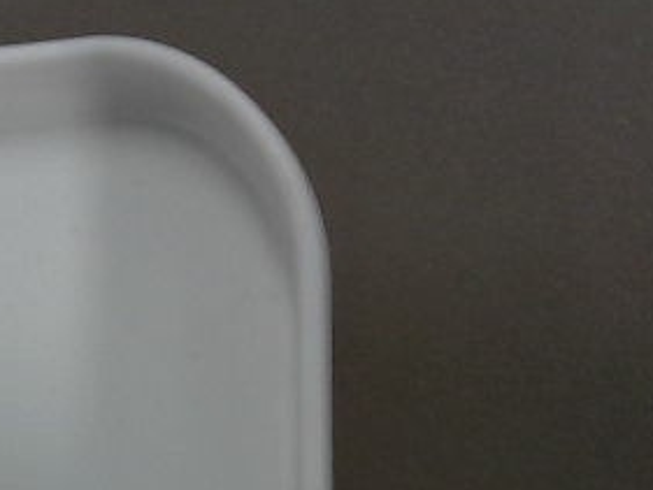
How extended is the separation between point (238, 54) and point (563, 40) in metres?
0.061

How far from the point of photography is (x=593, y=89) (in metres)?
0.194

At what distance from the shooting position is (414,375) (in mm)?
195

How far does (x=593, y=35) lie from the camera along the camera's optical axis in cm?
19.5

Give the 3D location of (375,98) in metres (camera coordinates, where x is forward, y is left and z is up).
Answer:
(0.204, -0.009, 0.027)

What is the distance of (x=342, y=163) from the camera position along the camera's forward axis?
0.203m

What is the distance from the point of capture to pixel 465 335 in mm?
194

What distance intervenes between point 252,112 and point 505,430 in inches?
2.91

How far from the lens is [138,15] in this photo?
22.0cm

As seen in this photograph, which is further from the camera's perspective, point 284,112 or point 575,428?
point 284,112

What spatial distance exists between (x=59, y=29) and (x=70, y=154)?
0.032m

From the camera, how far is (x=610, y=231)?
0.625 feet

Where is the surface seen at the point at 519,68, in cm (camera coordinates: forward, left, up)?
(19.8, -3.4, 3.1)

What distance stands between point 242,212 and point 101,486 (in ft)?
0.192

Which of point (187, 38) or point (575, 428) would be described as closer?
point (575, 428)

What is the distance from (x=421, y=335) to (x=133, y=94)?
0.236 feet

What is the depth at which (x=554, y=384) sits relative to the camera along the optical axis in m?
0.190

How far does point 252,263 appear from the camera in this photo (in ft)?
0.655

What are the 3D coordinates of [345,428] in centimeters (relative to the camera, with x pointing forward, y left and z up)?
(19.7, -0.3, -3.4)

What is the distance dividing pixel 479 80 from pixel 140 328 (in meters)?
0.077
